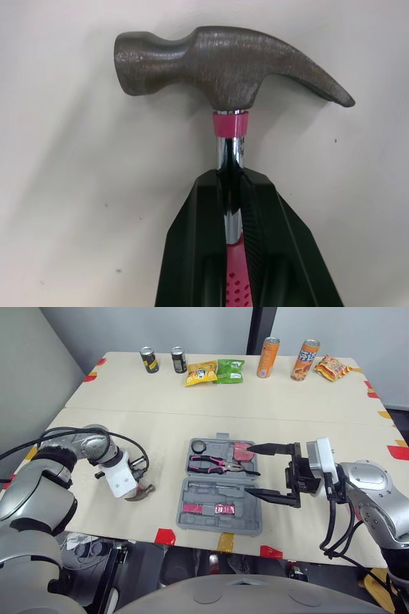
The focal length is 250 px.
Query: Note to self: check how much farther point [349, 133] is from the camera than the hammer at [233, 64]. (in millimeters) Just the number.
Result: 23
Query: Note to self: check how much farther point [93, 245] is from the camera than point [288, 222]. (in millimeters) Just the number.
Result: 45
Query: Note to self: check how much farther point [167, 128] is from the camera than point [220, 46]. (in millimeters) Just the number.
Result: 21
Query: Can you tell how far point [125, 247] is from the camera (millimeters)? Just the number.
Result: 111
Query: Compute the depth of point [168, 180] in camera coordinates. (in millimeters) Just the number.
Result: 100
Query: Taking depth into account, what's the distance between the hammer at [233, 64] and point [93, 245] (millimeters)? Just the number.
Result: 95
